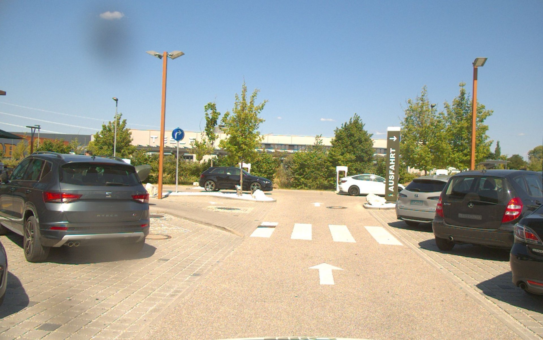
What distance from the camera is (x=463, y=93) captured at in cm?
2080

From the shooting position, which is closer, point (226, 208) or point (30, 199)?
point (30, 199)

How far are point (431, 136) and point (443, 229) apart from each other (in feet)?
39.7

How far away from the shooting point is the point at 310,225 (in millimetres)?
12876

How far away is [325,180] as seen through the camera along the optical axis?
35.2 metres

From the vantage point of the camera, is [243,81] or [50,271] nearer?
[50,271]

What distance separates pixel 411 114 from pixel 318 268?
14899mm

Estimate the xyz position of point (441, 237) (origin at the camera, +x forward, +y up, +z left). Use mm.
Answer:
(9102, -1323, -3300)

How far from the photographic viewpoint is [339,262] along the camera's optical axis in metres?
7.75

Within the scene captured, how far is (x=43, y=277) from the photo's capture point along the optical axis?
20.1 ft

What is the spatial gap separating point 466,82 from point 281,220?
12.2 meters

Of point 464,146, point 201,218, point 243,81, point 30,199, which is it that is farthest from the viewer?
point 243,81

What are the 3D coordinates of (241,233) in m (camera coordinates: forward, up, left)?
(11.17, -1.54, 0.83)

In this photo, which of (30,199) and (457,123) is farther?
(457,123)

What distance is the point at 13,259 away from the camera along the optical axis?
429cm

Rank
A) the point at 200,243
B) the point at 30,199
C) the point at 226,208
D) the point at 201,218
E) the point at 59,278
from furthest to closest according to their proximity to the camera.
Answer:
the point at 226,208, the point at 201,218, the point at 200,243, the point at 30,199, the point at 59,278

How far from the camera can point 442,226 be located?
29.0 feet

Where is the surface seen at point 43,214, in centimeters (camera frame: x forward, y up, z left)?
(653, -65, 332)

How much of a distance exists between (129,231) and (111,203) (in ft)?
1.71

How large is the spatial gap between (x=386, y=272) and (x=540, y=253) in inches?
92.7

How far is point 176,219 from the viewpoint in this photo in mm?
12884

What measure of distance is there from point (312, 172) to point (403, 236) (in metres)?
24.1

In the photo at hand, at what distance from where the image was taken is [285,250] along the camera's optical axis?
29.1 feet
